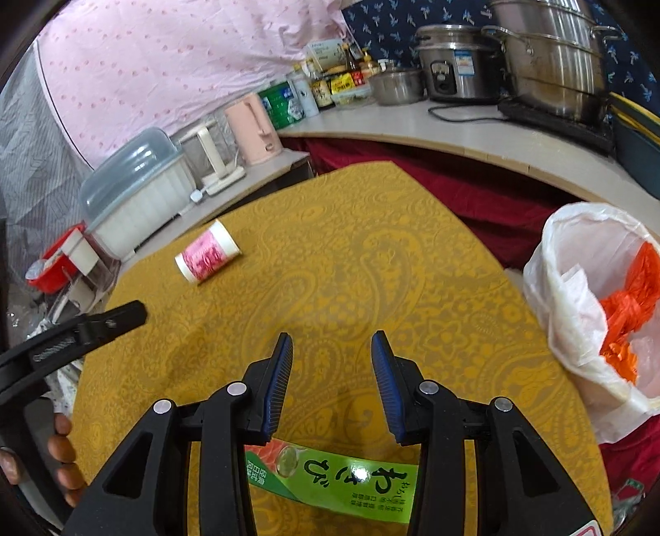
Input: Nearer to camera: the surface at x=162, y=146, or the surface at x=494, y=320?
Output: Of the surface at x=162, y=146 and the surface at x=494, y=320, nearest the camera position is the surface at x=494, y=320.
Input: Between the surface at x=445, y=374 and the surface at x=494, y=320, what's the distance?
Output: The direct distance between the surface at x=445, y=374 and the surface at x=494, y=320 works out to 2.5 inches.
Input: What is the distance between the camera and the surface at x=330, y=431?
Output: Relative to the camera, the surface at x=330, y=431 sits at a depth of 6.4 inches.
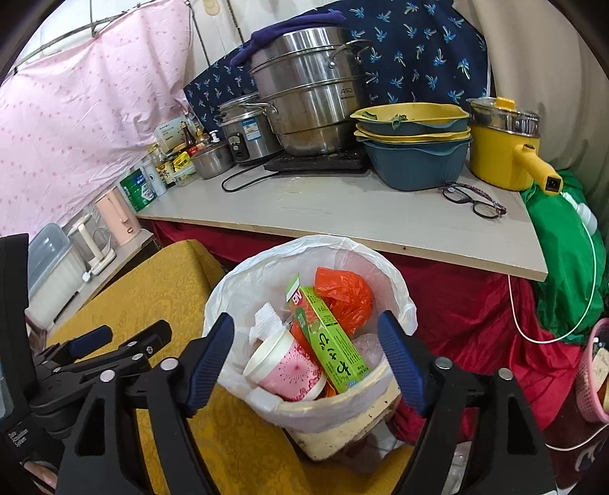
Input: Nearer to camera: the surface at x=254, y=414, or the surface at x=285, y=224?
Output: Of the surface at x=254, y=414 and the surface at x=285, y=224, nearest the camera position is the surface at x=254, y=414.
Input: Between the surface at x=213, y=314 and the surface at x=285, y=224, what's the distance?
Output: The direct distance between the surface at x=213, y=314 and the surface at x=285, y=224 works out to 7.8 inches.
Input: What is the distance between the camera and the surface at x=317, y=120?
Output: Relative to the camera, the surface at x=317, y=120 sits at a depth of 18.2 inches.
